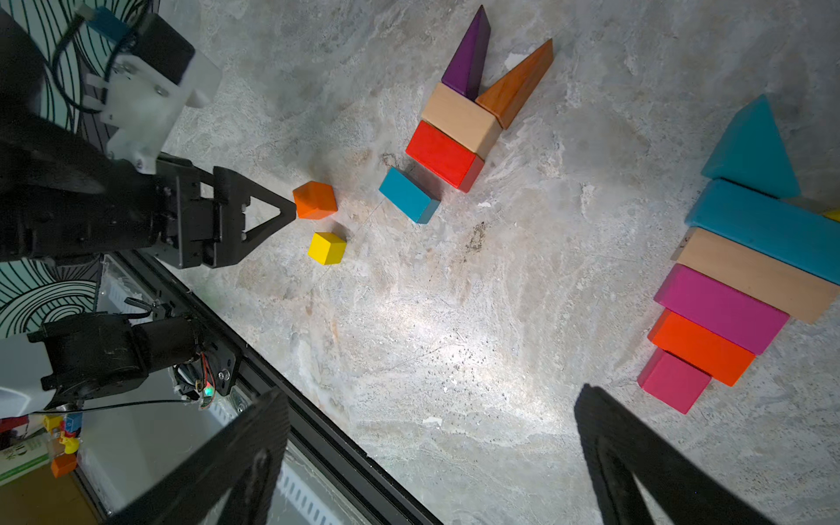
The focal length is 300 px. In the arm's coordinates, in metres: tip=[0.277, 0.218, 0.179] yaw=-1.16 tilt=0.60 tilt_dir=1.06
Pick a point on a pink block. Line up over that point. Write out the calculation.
Pink block: pixel (724, 310)
Going straight down, the gripper lands at: (505, 323)
Error right in the picture ≈ 0.139 m
Error up in the picture ≈ 0.021 m
Picture right, in the arm's axes = (cos(yaw), sin(yaw)) = (cos(-1.16), sin(-1.16)) = (0.399, -0.917)
Picture up, in the arm's axes = (-sin(yaw), cos(yaw)) = (0.917, 0.399)
Move = error right * picture right + error up * picture up = 0.139 * (0.399, -0.917) + 0.021 * (0.917, 0.399) = (0.075, -0.119) m
New position = tip + move = (0.277, 0.218) + (0.075, -0.119) = (0.352, 0.099) m
Length of the move = sqrt(0.075^2 + (-0.119)^2) = 0.141 m
Already lined up (within 0.02 m)? 0.141 >= 0.02, so no
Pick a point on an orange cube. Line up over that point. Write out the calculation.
Orange cube: pixel (313, 195)
Going straight down, the gripper lands at: (505, 323)
Error right in the picture ≈ -0.187 m
Error up in the picture ≈ 0.112 m
Picture right, in the arm's axes = (cos(yaw), sin(yaw)) = (cos(-1.16), sin(-1.16)) = (0.399, -0.917)
Picture up, in the arm's axes = (-sin(yaw), cos(yaw)) = (0.917, 0.399)
Move = error right * picture right + error up * picture up = -0.187 * (0.399, -0.917) + 0.112 * (0.917, 0.399) = (0.028, 0.216) m
New position = tip + move = (0.277, 0.218) + (0.028, 0.216) = (0.305, 0.434) m
Length of the move = sqrt(0.028^2 + 0.216^2) = 0.218 m
Already lined up (within 0.02 m)? 0.218 >= 0.02, so no
